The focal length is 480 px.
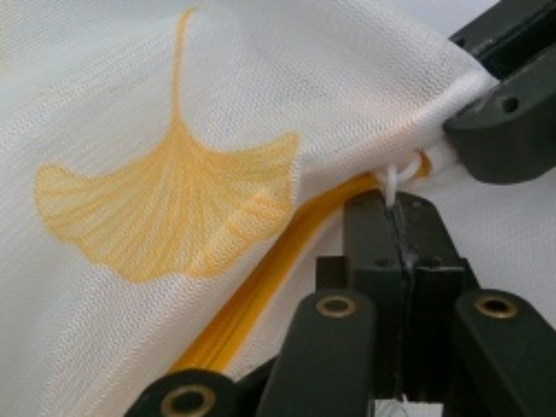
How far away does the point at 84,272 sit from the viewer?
0.096 m

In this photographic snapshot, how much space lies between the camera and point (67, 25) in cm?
12.1

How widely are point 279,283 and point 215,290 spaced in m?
0.016

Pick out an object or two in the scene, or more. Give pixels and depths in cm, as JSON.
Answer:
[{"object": "orange zipper", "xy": [254, 292], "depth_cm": 10.4}]

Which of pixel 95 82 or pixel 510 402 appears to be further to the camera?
pixel 95 82

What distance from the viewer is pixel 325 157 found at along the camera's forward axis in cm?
9.9

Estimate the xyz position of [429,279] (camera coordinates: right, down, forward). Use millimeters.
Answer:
(25, 11, 75)

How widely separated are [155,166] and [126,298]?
0.092ft

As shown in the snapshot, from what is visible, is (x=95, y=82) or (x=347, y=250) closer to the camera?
(x=347, y=250)

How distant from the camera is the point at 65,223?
9.8 centimetres

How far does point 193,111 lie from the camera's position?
0.358 ft

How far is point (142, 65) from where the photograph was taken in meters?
0.110

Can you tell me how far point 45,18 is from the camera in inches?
4.79

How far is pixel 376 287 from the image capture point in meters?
0.077

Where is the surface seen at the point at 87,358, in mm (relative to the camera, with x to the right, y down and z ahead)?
(-34, 27, 91)

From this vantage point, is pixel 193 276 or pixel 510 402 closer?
pixel 510 402

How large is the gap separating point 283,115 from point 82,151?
41mm
